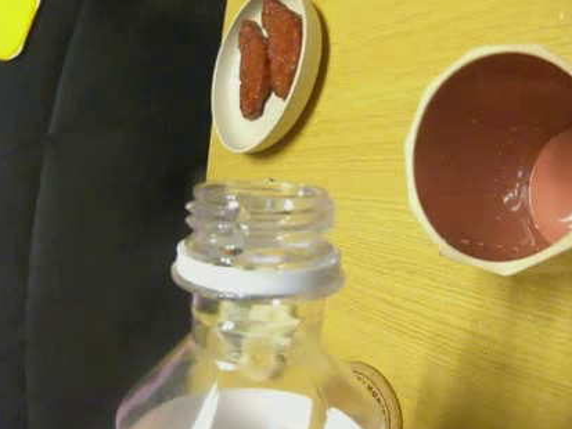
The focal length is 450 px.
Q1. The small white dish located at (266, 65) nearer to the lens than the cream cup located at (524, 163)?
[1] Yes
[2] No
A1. 2

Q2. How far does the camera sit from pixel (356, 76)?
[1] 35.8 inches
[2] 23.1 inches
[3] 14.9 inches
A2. 3

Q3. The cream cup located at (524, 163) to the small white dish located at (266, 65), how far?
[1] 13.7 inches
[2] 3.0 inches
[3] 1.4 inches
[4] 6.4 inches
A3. 1

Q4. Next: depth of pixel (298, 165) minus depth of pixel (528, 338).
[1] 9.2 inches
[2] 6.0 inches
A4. 1

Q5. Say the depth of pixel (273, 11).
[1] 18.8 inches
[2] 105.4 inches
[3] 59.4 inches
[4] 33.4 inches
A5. 1

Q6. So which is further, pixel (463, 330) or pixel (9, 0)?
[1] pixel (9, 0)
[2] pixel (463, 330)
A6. 1

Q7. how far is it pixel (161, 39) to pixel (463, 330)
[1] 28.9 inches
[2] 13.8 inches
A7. 1

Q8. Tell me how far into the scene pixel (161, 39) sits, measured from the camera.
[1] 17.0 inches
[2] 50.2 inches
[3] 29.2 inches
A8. 3

